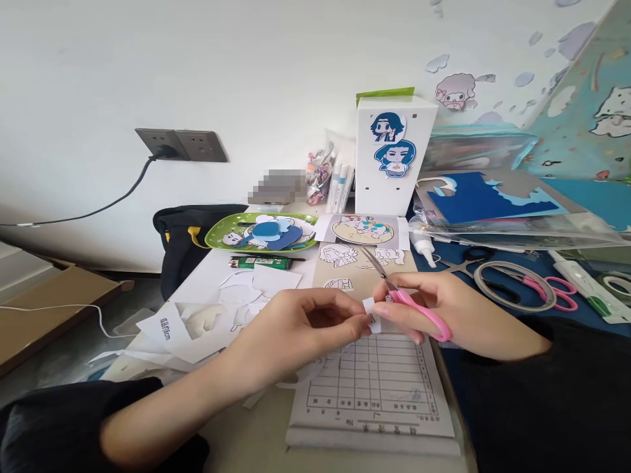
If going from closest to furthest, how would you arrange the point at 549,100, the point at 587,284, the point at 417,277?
the point at 417,277 → the point at 587,284 → the point at 549,100

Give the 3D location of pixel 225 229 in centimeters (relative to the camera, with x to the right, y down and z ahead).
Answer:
(-15.1, -1.5, 37.9)

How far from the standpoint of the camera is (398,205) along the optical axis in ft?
1.149

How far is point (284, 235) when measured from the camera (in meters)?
0.338

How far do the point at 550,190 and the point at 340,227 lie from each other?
34.5cm

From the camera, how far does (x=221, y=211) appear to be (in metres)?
0.634

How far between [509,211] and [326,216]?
10.66 inches

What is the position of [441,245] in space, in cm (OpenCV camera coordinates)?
(20.6, 2.0, 31.5)

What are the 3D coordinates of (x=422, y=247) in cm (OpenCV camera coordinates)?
(15.9, 2.1, 29.1)

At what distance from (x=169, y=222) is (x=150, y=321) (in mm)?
443

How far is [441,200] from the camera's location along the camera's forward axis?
289mm

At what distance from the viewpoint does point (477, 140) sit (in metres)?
0.322

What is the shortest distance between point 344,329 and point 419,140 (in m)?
0.295

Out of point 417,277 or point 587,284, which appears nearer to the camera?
point 417,277

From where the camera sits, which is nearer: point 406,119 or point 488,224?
point 406,119

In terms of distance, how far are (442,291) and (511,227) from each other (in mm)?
212

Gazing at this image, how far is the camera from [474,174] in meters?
0.324

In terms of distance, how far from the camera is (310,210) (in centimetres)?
42.9

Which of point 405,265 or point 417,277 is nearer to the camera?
point 417,277

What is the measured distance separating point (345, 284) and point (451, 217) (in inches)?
7.52

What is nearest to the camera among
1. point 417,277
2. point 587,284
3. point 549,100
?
point 417,277

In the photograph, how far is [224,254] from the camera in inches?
13.15

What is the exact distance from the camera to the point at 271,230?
1.143 feet
